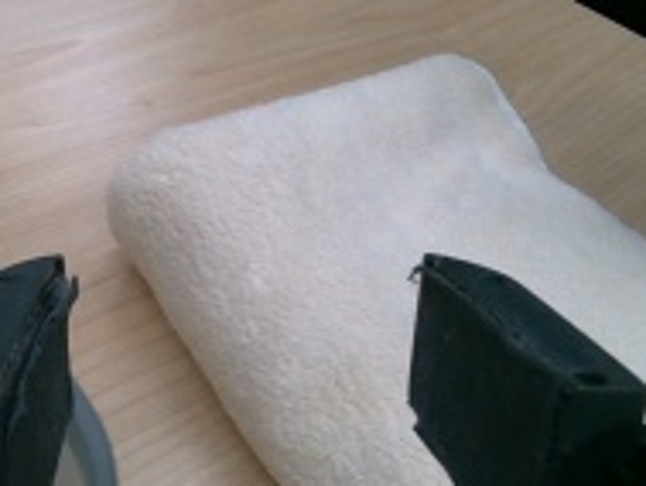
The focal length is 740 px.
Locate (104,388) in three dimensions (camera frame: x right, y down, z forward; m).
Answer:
(-0.072, 0.048, 0.236)

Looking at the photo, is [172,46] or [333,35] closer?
[172,46]

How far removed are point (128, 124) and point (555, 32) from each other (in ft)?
0.923

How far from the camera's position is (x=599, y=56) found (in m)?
0.477

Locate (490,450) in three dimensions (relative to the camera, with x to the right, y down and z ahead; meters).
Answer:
(0.018, 0.023, 0.086)

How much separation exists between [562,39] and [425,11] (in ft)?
0.268

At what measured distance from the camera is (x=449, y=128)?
0.312 m

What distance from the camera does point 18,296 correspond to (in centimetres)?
8.3

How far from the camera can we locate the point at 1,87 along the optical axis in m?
0.333

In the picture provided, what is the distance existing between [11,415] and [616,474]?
5.8cm

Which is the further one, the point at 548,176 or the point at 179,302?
the point at 548,176

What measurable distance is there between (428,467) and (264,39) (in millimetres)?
280

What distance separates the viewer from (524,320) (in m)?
0.086

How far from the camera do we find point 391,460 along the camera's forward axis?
200mm

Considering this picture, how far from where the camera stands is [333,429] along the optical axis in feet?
0.673

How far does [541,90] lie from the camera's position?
1.425 feet

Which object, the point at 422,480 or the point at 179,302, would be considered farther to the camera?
the point at 179,302

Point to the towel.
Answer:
(446, 241)
